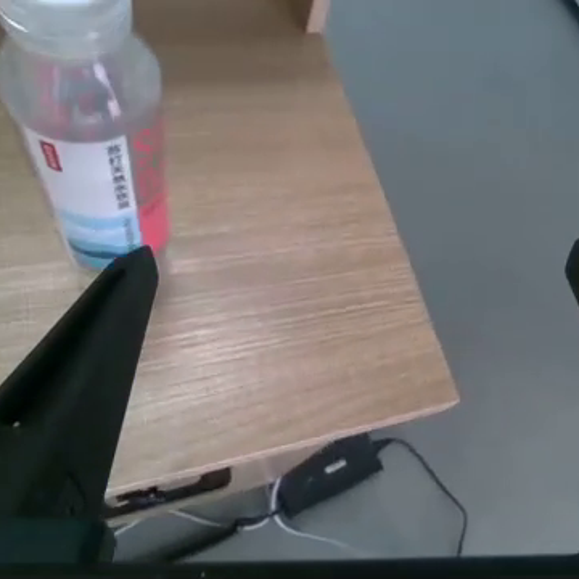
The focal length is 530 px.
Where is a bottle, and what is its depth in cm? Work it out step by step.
Pixel: (86, 143)
Edge pixels: (23, 136), (161, 128)
Size in the image = √((161 − 23)² + (136 − 128)²) = 138 px
True size ≈ 5.1 cm
Depth = focal length × true size / size in the image = 530 × 5.1 / 138 = 19.6 cm
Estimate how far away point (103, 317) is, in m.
0.10
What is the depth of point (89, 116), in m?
0.19
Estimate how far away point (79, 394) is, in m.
0.08
